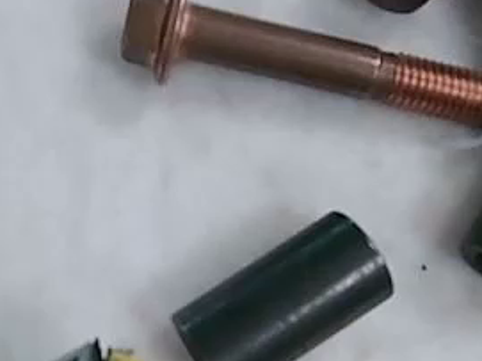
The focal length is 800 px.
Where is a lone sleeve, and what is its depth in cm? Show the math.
Pixel: (281, 303)
Edges: (256, 260), (314, 348)
Size in the image = √((314 - 256)² + (348 - 260)²) = 105 px
Actual size ≈ 1.9 cm
Distance = focal length · actual size / size in the image = 800 · 1.9 / 105 = 14.5 cm
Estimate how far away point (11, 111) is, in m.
0.159
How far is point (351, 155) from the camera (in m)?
0.153
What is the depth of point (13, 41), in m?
0.161
